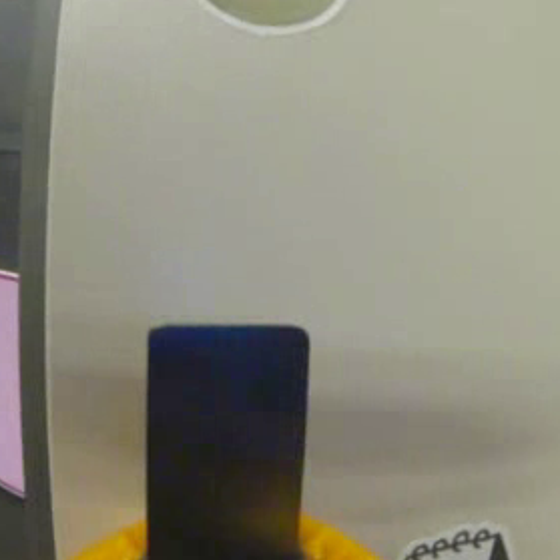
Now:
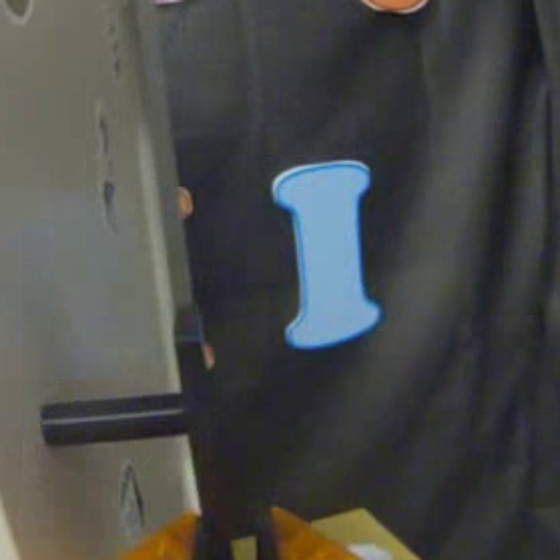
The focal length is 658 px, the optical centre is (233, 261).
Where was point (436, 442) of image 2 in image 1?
out of view
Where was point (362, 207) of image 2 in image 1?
out of view
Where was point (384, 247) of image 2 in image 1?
out of view
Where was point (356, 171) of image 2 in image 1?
out of view
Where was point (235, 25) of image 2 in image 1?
out of view
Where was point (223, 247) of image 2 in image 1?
out of view
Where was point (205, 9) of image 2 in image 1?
out of view
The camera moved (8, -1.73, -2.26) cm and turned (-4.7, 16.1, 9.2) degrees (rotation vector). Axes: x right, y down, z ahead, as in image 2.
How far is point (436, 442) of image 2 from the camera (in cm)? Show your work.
Same point in image 1: out of view, so can't triangulate
Depth ≈ 111.5 cm
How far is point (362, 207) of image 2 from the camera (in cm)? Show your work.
Same point in image 1: out of view, so can't triangulate
Depth ≈ 104.0 cm
